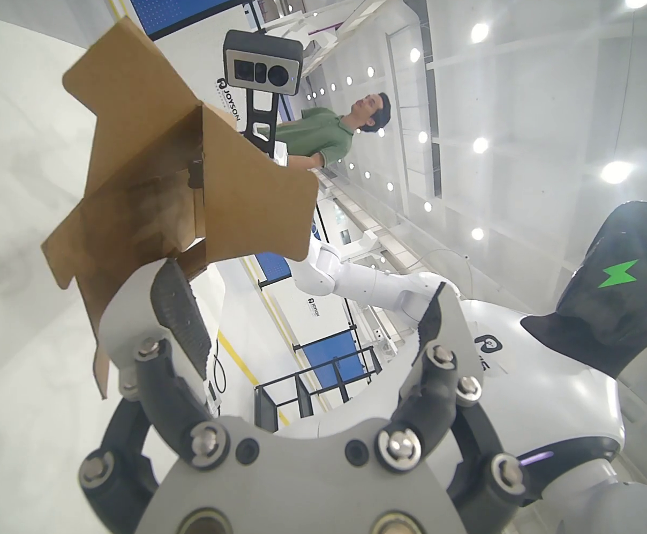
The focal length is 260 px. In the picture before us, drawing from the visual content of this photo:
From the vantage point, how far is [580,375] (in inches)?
13.74

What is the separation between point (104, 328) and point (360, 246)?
6097 millimetres

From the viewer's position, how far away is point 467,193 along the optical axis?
421.7cm

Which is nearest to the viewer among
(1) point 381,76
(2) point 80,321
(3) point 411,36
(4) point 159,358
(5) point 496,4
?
(4) point 159,358

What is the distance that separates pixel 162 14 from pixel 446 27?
3.454 meters

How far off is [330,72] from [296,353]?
20.397ft

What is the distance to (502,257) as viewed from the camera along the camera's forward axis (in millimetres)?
4116

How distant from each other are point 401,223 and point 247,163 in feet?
20.709

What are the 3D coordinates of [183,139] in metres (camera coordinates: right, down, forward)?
(-0.066, -0.060, 0.115)

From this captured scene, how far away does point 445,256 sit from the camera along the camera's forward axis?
16.701 ft

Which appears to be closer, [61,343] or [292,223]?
[292,223]

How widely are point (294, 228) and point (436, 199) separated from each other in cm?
539.7

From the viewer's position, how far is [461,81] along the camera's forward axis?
3.524 meters

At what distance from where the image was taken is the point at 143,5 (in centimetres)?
198.0

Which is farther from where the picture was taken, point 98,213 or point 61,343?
point 61,343

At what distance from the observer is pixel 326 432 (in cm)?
45.2

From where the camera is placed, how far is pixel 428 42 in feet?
12.144

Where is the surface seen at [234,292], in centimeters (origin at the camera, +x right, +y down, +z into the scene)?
(-91.1, 26.0, 256.0)

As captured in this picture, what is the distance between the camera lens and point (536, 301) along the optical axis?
12.703ft

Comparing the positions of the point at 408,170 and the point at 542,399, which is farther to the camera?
the point at 408,170

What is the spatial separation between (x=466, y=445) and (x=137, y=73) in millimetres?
167

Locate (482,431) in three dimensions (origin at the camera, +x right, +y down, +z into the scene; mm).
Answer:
(45, 47, 73)

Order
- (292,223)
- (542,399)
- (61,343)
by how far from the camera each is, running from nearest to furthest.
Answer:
(292,223) → (61,343) → (542,399)
